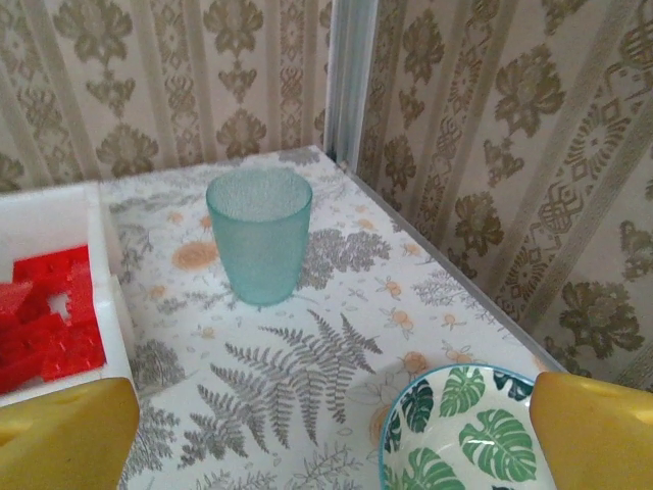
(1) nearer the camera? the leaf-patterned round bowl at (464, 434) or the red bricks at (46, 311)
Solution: leaf-patterned round bowl
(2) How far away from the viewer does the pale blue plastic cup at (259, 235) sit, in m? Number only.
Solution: 0.271
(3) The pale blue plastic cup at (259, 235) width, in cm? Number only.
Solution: 6.7
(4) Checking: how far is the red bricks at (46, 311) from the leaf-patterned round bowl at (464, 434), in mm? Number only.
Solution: 312
